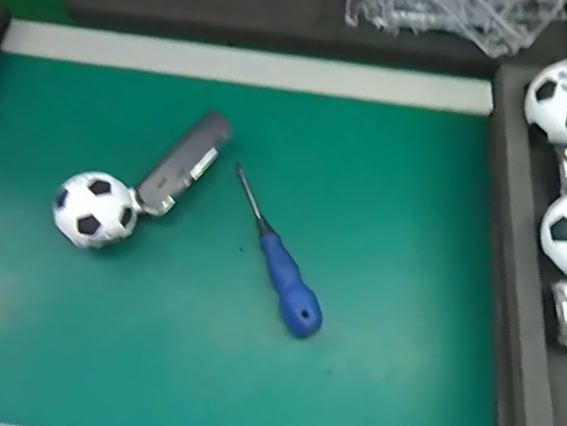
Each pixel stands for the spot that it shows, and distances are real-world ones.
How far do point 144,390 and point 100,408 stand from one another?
0.132 ft

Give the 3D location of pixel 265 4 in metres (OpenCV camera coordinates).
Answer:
(-0.020, -0.225, 0.567)

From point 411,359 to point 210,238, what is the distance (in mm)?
208

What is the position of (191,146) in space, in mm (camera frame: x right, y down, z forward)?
(-80, -58, 452)

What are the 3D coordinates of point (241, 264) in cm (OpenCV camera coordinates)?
(-3.8, 4.7, 47.7)

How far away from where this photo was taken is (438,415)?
1.445ft

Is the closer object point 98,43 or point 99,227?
point 99,227

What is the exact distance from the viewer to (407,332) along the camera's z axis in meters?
0.459

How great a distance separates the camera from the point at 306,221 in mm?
509

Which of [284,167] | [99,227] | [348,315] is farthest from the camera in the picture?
[284,167]

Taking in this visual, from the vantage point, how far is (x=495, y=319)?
44.1 cm

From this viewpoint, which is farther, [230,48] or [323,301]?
[230,48]

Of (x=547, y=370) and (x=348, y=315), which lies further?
(x=348, y=315)

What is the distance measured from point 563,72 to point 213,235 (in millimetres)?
317

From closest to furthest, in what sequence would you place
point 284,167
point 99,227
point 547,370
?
point 547,370 → point 99,227 → point 284,167

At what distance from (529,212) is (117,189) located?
0.331 m

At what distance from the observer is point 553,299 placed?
0.373 m

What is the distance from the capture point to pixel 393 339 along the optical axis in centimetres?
45.9

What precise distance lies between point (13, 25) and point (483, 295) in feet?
1.762

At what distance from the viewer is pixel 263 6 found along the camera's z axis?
567 millimetres

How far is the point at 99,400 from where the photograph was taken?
0.465m

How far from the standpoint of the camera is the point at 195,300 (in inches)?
18.82

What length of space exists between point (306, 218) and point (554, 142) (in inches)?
8.78
